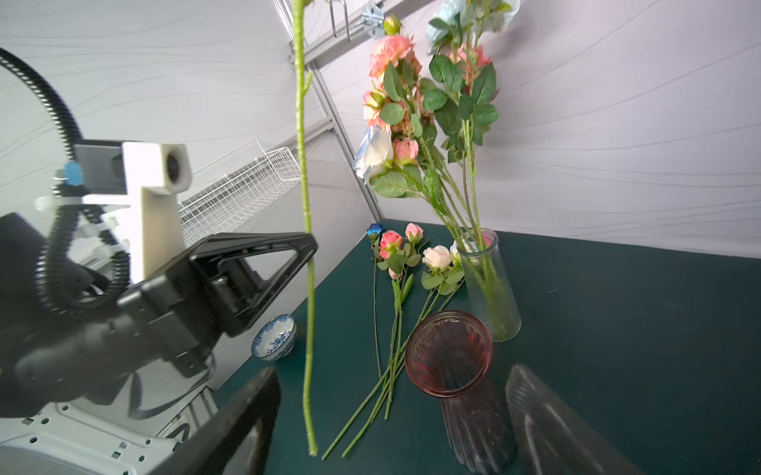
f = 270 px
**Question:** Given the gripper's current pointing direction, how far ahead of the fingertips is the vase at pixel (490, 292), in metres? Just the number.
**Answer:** 0.316

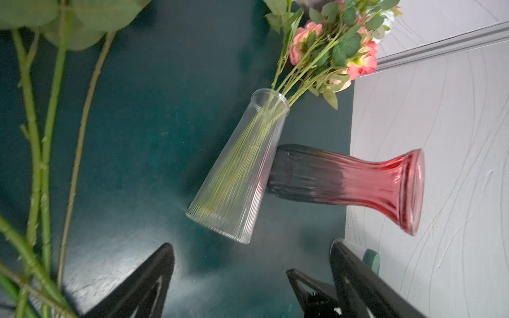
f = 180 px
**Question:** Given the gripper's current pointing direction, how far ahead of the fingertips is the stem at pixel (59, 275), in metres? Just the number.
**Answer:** 0.037

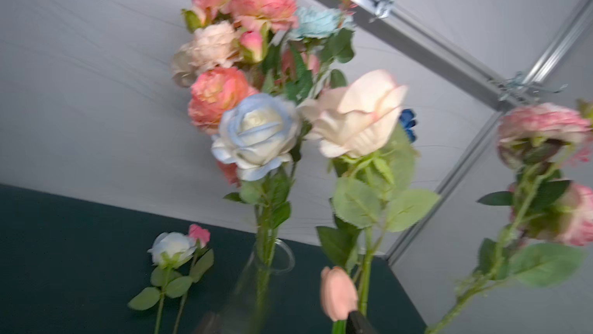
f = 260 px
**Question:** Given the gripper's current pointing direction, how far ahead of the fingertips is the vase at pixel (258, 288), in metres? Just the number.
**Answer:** 0.215

